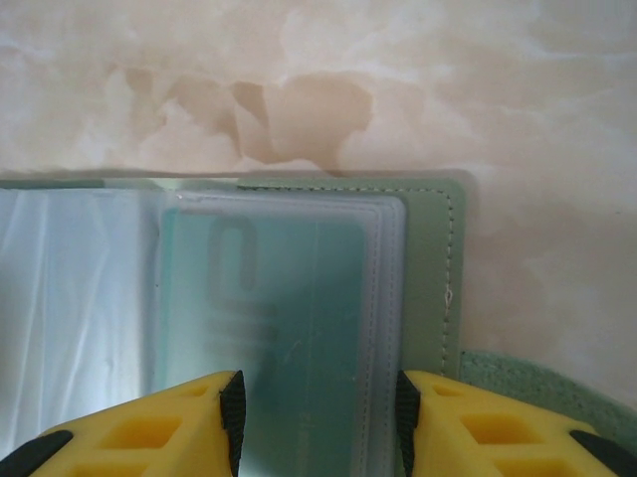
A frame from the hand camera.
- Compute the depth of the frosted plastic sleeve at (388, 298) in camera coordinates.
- 9.4 cm
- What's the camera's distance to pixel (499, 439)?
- 7.1 cm
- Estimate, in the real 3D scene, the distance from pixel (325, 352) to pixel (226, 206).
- 4.5 cm
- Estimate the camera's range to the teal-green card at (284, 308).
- 9.8 cm
